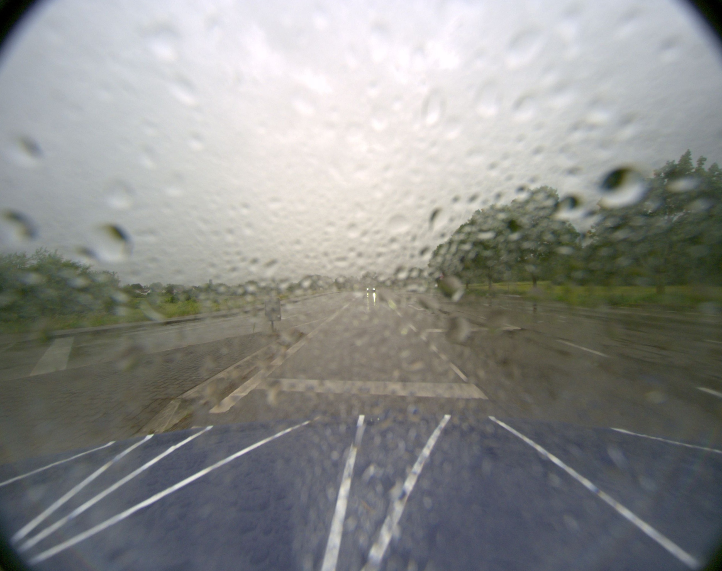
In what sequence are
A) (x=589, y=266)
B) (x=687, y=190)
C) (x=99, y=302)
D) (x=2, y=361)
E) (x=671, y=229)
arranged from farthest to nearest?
(x=589, y=266) → (x=99, y=302) → (x=671, y=229) → (x=687, y=190) → (x=2, y=361)

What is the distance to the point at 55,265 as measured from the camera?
58.7 ft

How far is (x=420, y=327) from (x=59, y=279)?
2454 centimetres

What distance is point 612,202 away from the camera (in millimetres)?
18143

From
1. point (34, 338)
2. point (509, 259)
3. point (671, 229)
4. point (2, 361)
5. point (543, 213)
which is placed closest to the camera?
point (2, 361)

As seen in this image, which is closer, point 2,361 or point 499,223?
point 2,361

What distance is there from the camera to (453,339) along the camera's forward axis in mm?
7446

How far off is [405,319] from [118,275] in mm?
48337

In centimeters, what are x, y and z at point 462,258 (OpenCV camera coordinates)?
(1503, -454, 3804)

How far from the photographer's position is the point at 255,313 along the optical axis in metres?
19.9

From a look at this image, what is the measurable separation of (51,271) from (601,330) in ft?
100.0

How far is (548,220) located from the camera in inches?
911

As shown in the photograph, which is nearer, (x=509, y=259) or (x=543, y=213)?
(x=543, y=213)

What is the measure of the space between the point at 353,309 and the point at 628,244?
20.6 meters

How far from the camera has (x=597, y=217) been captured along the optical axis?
66.6ft

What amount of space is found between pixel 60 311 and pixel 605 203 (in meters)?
39.6

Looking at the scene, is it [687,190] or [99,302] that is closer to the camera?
[687,190]

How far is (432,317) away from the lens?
467 inches

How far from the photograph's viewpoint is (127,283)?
41.2 m

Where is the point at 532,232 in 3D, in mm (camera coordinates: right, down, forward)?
(15982, -5260, 23813)

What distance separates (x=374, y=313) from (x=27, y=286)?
2376 cm

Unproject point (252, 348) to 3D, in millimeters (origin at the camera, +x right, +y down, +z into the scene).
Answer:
(-2853, 1542, 6563)

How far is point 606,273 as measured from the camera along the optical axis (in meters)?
51.3
